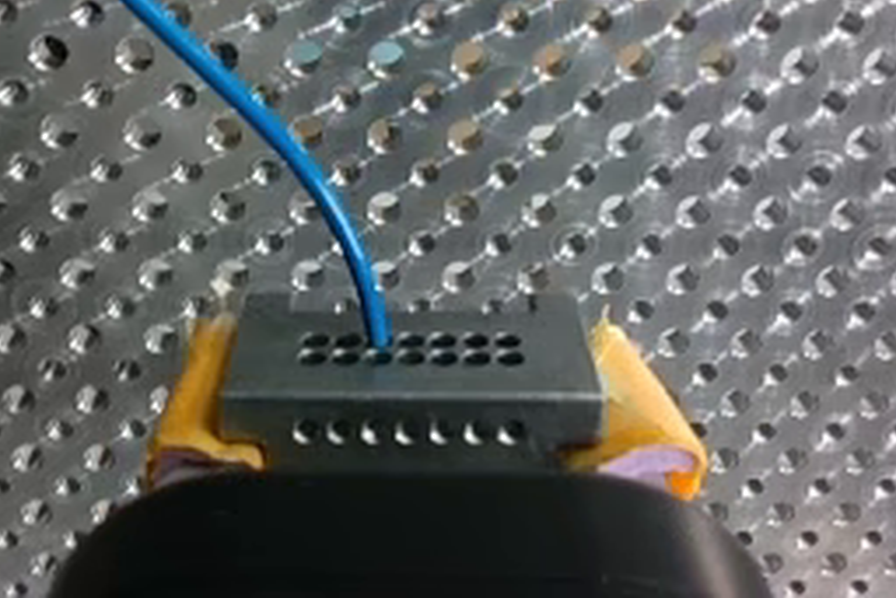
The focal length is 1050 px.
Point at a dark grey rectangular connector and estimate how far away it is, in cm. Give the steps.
Pixel: (477, 396)
Edge pixels: (225, 381), (596, 381)
Span in pixels = 596 - 225 = 371 px
Actual span ≈ 4.3 cm
Distance = focal length × actual span / span in pixels = 1050 × 4.3 / 371 = 12.2 cm
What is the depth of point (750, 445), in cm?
30.9
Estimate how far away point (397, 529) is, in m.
0.083
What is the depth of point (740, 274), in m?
0.284
